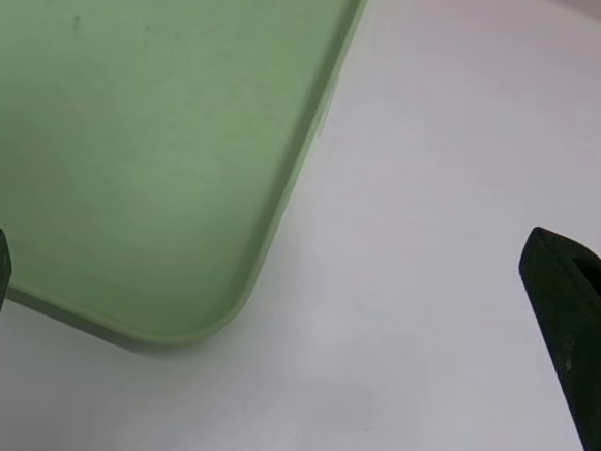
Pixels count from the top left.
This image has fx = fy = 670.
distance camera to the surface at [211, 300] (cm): 26
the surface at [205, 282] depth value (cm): 26
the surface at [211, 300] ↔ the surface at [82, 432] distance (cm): 7
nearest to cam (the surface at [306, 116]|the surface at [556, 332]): surface at [556, 332]
